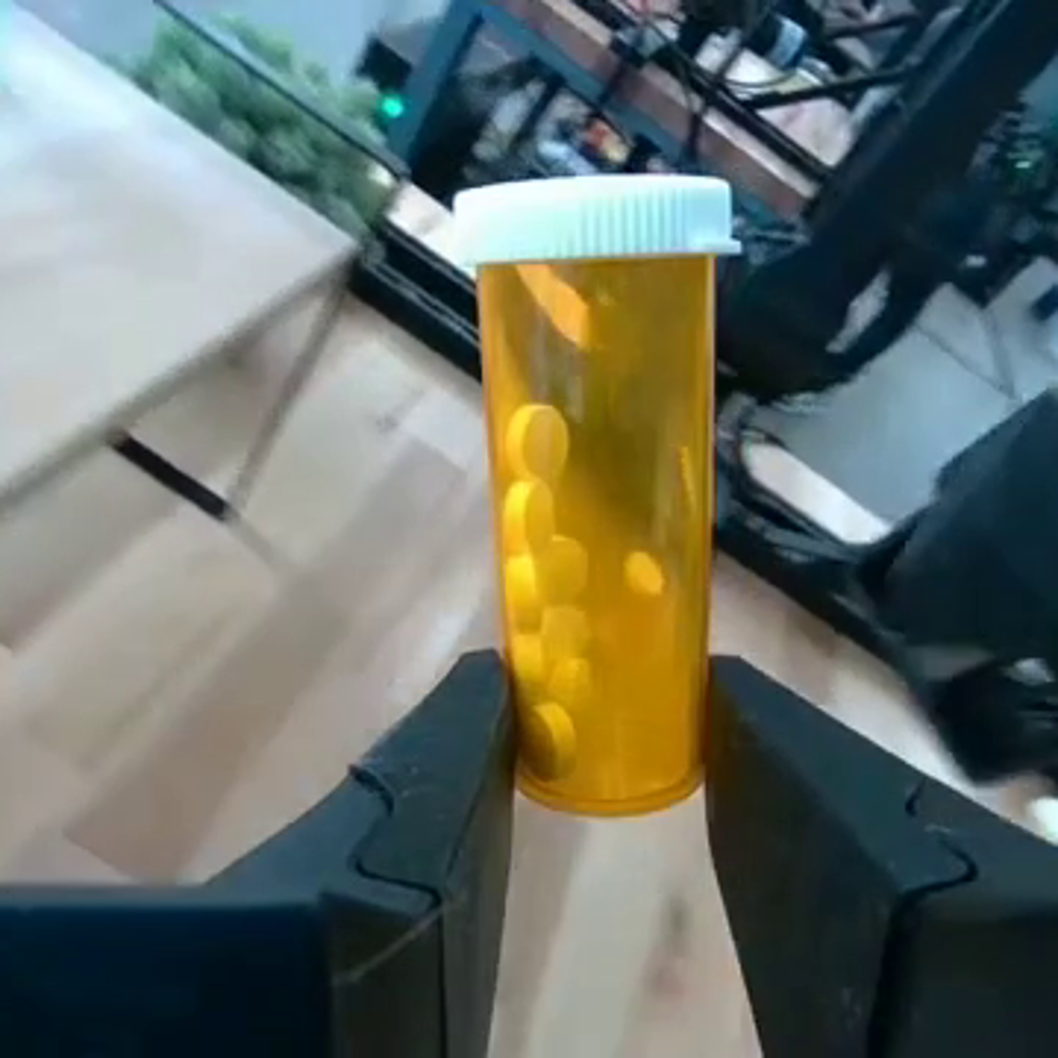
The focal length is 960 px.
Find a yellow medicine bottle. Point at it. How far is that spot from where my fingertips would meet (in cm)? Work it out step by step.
Where the fingertips would meet: pixel (623, 703), depth ~ 11.0 cm
Yellow medicine bottle: pixel (592, 248), depth ~ 8.5 cm
Ahead = object depth - fingertip depth = 8.5 - 11.0 = -2.5 cm
Right of the fingertips ~ -0.5 cm
Down from the fingertips ~ -4.5 cm
Straight-line distance = sqrt(ahead**2 + right**2 + down**2) = sqrt((-2.5)**2 + (-0.5)**2 + (-4.5)**2) = 5.2 cm
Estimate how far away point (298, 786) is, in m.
0.35
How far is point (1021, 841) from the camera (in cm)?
6.6
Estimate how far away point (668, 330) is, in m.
0.09
